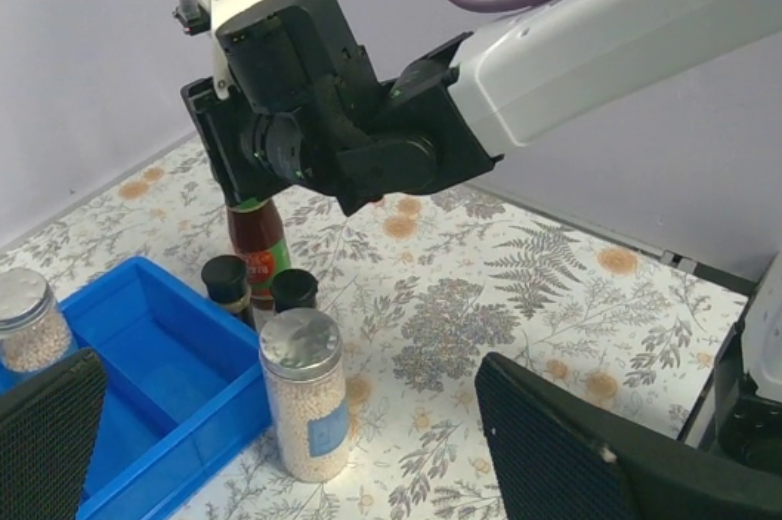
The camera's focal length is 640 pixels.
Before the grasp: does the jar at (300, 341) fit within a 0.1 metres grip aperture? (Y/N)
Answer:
Y
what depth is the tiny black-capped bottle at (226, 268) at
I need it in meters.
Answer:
Approximately 0.564 metres
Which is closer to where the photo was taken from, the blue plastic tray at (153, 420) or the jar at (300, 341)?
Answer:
The jar
